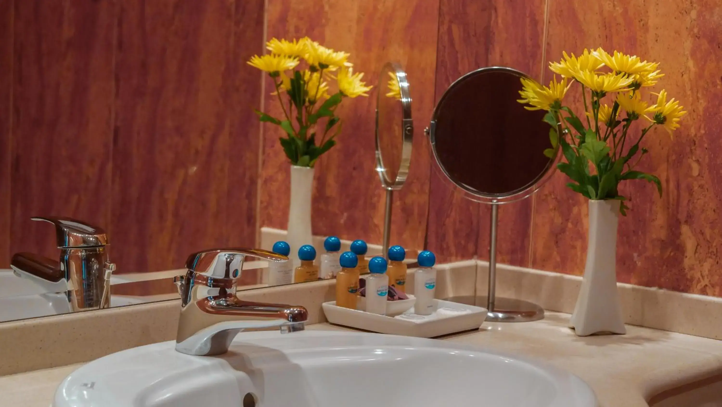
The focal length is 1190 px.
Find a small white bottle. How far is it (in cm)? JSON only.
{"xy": [424, 284], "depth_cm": 134.8}
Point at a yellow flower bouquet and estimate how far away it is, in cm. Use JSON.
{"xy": [602, 118], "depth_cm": 139.2}
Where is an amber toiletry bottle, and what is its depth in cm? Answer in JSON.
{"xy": [347, 281], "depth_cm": 132.6}
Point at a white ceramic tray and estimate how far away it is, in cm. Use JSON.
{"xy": [411, 321], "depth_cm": 129.5}
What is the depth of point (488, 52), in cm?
160.1
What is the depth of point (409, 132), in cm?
150.7
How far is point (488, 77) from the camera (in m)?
1.514
